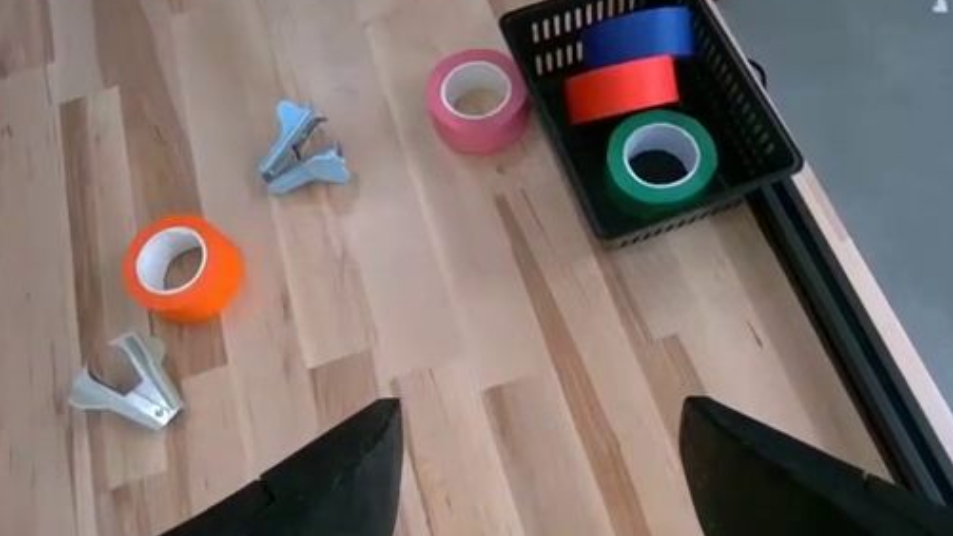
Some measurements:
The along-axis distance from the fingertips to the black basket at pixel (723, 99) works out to 27.4 cm.
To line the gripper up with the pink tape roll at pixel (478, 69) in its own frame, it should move 1.9 cm to the left and 6.5 cm up.
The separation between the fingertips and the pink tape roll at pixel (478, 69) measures 32.6 cm.
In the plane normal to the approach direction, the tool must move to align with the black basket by 12.1 cm to the right and 4.9 cm up.
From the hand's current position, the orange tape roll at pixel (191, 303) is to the left.
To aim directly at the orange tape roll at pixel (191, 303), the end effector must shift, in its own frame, down.
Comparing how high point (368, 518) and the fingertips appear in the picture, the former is lower.
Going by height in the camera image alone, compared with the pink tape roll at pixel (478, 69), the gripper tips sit lower.
